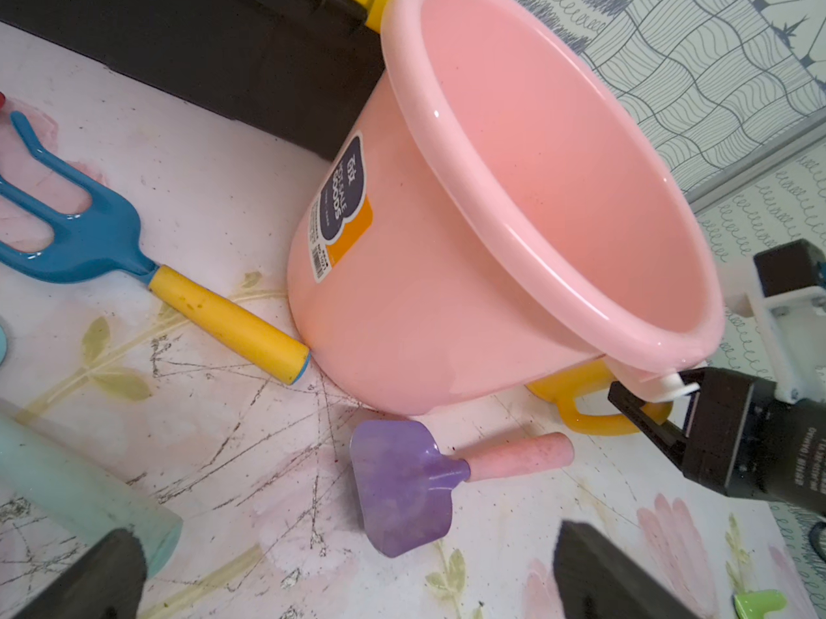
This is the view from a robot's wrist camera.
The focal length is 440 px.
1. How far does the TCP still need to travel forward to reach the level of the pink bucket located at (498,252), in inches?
3.0
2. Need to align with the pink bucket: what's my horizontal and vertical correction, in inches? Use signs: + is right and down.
2.0, -1.4
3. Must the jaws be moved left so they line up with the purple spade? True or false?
False.
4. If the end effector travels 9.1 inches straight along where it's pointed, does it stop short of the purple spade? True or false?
False.
